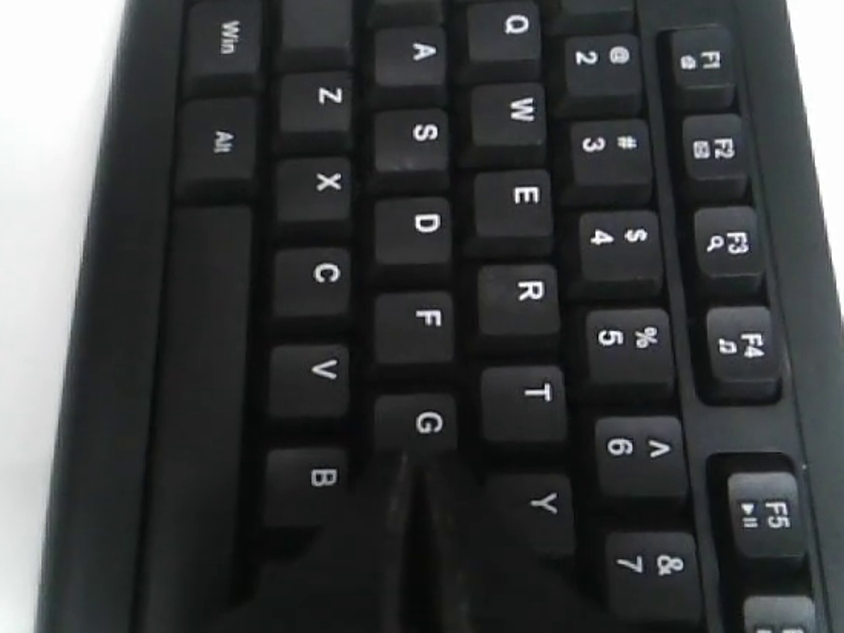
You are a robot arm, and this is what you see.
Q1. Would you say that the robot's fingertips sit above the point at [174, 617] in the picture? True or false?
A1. True.

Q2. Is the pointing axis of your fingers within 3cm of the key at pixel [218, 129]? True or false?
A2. False

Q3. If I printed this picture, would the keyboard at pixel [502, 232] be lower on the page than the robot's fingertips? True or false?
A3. False.

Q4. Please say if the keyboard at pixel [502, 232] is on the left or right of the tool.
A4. Pretty sure it's right.

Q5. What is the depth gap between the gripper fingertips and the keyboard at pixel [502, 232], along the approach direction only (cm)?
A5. That'd be 3.6cm.

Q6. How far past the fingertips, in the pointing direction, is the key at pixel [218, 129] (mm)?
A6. I'd say 56mm.

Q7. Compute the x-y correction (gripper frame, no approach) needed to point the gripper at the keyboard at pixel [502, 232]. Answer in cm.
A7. Move the gripper 1.7cm to the right and 4.2cm up.

